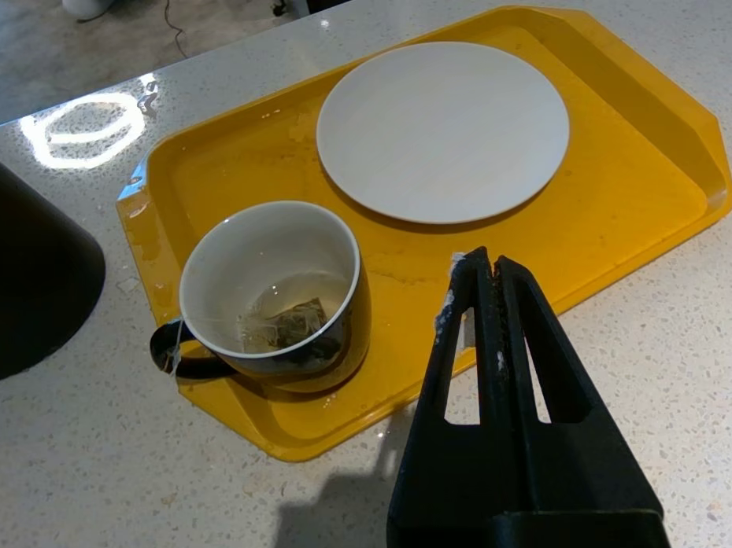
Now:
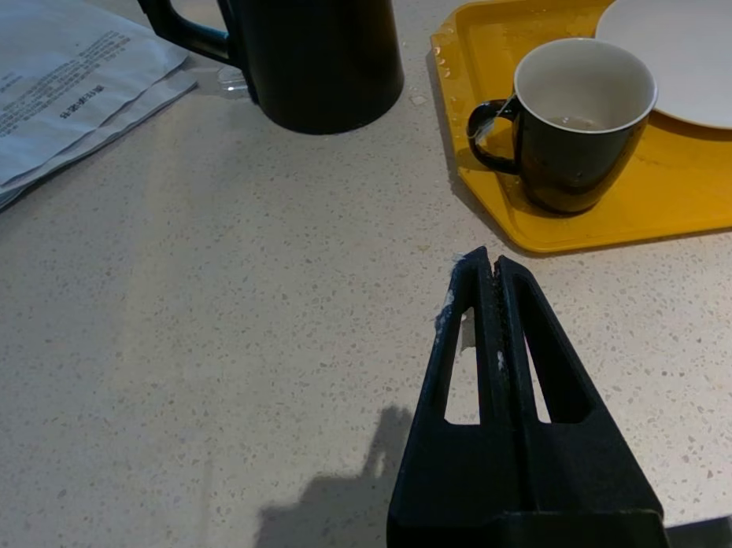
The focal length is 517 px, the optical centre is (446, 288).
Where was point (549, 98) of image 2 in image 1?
[260, 271]
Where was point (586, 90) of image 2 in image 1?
[297, 248]
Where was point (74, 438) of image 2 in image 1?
out of view
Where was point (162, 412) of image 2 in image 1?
out of view
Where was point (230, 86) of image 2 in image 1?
out of view
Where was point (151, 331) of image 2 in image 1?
out of view
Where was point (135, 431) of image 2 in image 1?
out of view
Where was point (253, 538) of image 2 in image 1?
out of view
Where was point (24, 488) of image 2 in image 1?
out of view
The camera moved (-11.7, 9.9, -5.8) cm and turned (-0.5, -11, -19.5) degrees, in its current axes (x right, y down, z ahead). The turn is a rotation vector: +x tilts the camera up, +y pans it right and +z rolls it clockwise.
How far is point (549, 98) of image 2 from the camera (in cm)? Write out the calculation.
Same point in image 1: (260, 271)
Lens distortion: small
Corrected for the turn = (260, 271) rotated by (0.5, 11, 19.5) degrees = (380, 225)
Shift in x = 380 - 549 = -169 px
Pixels from centre = 380 - 446 = -66 px
Depth = (focal length * move right - pixels from centre * move ahead) / shift = (517 * (-11.7) - (-66) * (-5.8)) / (-169) = (-6048.9 - 382.8) / (-169) = -6431.7 / (-169) = 38.1 cm
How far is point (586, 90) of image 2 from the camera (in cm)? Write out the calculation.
Same point in image 1: (297, 248)
Lens distortion: small
Corrected for the turn = (297, 248) rotated by (0.5, 11, 19.5) degrees = (420, 215)
Shift in x = 420 - 586 = -166 px
Pixels from centre = 420 - 446 = -26 px
Depth = (focal length * move right - pixels from centre * move ahead) / shift = (517 * (-11.7) - (-26) * (-5.8)) / (-166) = (-6048.9 - 150.8) / (-166) = -6199.7 / (-166) = 37.3 cm
